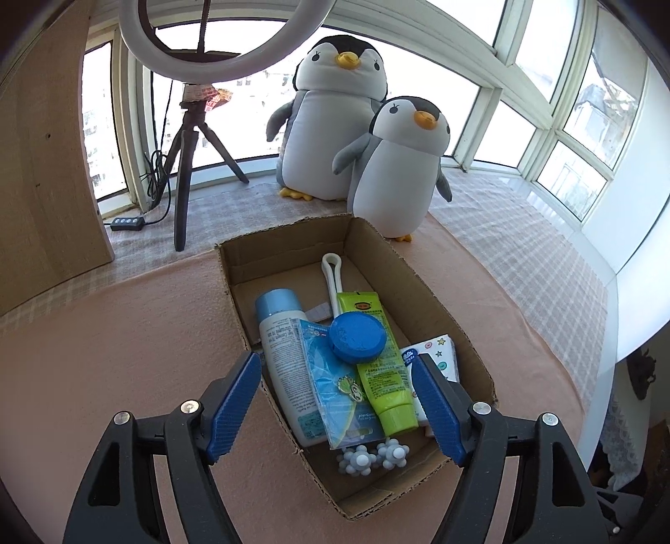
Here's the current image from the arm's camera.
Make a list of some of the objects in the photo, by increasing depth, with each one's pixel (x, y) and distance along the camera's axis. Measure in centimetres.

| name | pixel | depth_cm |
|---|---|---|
| blue plastic packet | [349, 419] | 16.4 |
| green tube | [385, 379] | 19.8 |
| blue round lid | [354, 337] | 21.2 |
| white bottle | [278, 311] | 22.3 |
| blue round lid | [271, 302] | 23.0 |
| black tripod | [185, 141] | 24.6 |
| cardboard box | [253, 264] | 27.0 |
| penguin plush toy | [340, 84] | 28.6 |
| penguin plush toy | [397, 170] | 29.1 |
| white plastic handle | [331, 265] | 30.5 |

